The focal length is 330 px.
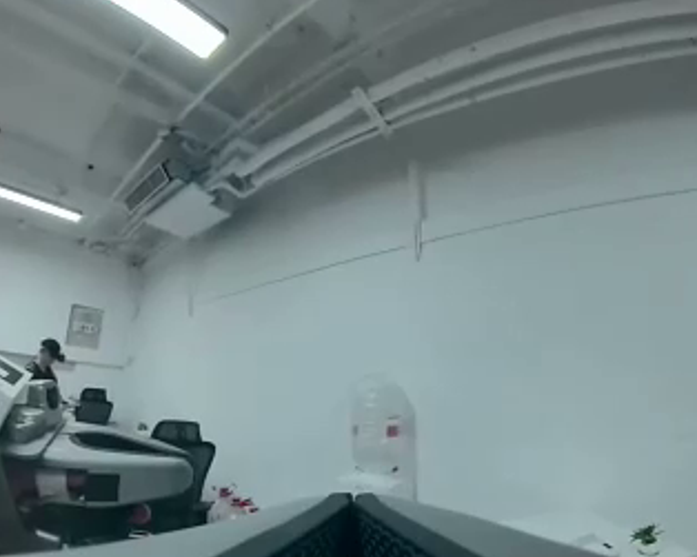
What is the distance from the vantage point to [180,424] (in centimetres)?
197.6

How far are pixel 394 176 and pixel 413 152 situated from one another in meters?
0.21

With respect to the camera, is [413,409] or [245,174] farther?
[245,174]

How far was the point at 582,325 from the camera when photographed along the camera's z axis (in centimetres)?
129.6

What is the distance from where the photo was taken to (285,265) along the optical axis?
2626 mm

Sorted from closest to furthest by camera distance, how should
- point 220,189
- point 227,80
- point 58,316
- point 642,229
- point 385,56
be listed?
point 642,229 < point 385,56 < point 227,80 < point 220,189 < point 58,316

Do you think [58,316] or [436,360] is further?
[58,316]

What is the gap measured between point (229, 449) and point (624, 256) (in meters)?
2.92

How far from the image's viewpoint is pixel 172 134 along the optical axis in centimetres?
201.4

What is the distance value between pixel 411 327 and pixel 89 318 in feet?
14.39

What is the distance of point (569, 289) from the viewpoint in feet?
4.52

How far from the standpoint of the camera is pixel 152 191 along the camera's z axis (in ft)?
8.89

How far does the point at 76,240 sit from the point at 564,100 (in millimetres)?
5392

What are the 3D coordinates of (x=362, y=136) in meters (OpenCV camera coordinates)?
(0.083, -0.854, 1.977)

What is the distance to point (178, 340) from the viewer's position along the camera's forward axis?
3395mm

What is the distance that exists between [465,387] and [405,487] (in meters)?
0.58

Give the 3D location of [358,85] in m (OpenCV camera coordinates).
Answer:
(0.069, -1.480, 2.449)

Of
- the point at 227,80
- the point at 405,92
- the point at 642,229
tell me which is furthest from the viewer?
the point at 227,80

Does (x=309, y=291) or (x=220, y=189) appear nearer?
(x=309, y=291)

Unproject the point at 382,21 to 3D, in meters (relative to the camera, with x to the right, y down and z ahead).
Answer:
(0.213, -1.715, 1.994)

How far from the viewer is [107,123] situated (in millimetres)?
2558

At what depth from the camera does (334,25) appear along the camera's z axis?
6.684 ft

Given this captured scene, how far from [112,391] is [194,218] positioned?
112.67 inches
